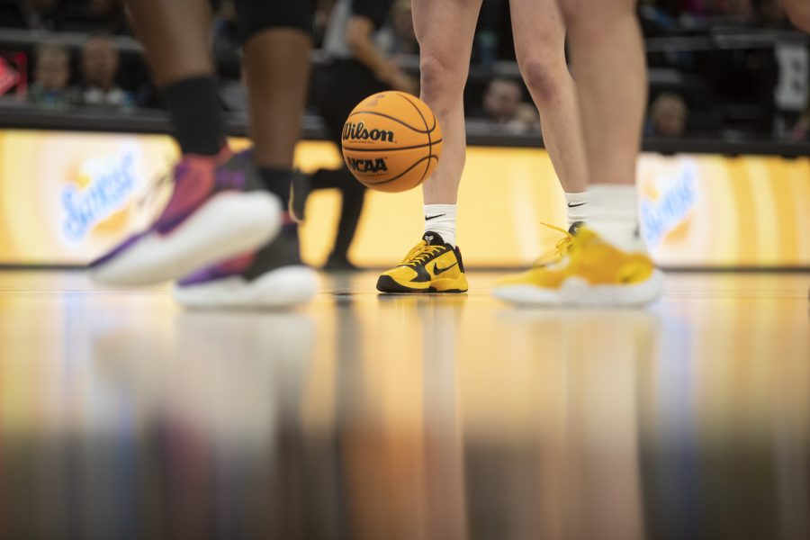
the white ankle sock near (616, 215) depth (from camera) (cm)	248
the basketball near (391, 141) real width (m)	0.22
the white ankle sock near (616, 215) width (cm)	9
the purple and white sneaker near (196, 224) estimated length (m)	0.28
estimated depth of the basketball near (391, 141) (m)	3.24
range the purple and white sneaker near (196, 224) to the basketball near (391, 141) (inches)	42
